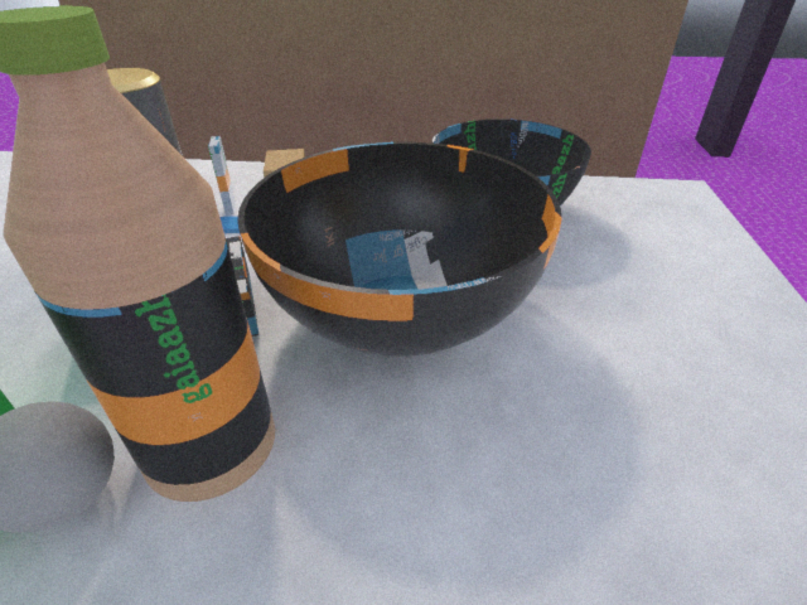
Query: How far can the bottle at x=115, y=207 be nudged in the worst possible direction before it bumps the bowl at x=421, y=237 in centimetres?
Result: 2.0 centimetres.
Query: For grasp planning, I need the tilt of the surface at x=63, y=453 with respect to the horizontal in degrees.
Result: 50°.
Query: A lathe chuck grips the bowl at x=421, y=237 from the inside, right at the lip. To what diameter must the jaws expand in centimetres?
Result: 18.2 centimetres.
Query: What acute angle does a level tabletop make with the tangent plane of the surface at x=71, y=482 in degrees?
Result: 75°.
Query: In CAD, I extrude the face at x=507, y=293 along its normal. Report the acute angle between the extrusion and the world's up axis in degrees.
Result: 83°.
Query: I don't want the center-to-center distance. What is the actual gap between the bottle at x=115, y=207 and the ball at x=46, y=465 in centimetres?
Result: 0.5 centimetres.
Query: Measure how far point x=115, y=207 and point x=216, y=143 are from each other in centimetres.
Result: 31.1 centimetres.
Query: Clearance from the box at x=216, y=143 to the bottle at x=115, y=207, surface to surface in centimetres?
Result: 23.0 centimetres.
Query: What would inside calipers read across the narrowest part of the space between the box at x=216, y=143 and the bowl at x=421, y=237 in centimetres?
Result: 12.7 centimetres.
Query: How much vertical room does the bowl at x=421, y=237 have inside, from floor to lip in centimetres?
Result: 8.5 centimetres.
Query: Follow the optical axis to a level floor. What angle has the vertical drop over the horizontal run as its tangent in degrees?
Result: 38°.
